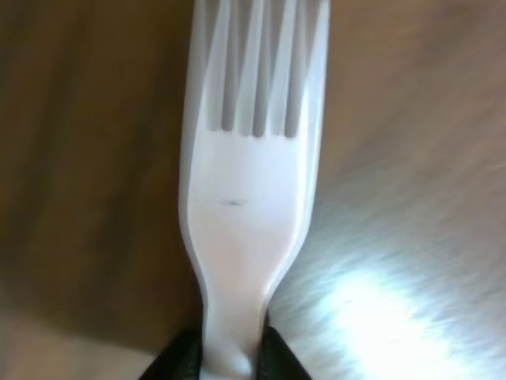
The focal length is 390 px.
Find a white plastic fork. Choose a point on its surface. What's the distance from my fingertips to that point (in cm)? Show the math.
Where the fingertips would meet: at (224, 358), depth ≈ 9.5 cm
White plastic fork: at (259, 37), depth ≈ 7.1 cm
Forward = object depth - fingertip depth = 7.1 - 9.5 = -2.4 cm
Right of the fingertips ≈ 0.6 cm
Down from the fingertips ≈ -6.7 cm
Distance = √(forward² + right² + down²) = √((-2.4)² + 0.6² + (-6.7)²) = 7.1 cm
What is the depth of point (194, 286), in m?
0.091
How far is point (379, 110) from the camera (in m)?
0.078
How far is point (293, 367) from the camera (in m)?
0.075
